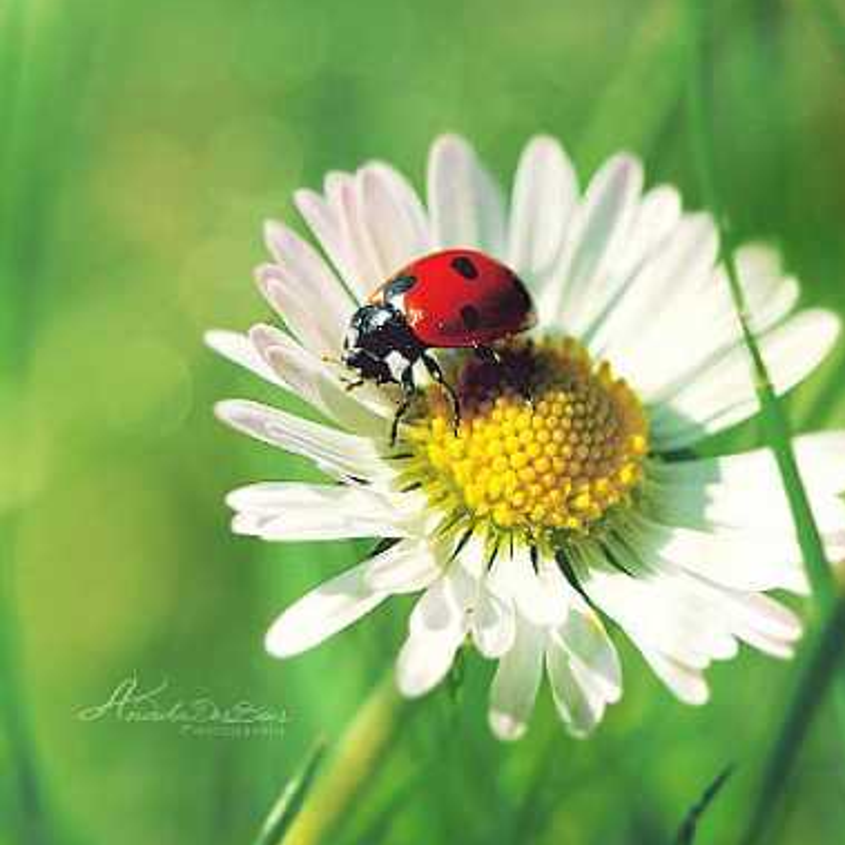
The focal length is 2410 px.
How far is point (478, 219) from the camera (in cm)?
9.8
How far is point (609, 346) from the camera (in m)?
0.099
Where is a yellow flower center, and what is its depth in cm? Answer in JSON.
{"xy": [529, 444], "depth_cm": 8.9}
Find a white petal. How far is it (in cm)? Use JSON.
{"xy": [763, 484], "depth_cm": 8.9}
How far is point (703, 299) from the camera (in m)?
0.095
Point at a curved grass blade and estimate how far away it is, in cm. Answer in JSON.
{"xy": [803, 516], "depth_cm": 8.1}
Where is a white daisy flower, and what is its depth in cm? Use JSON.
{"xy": [545, 438], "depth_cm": 8.8}
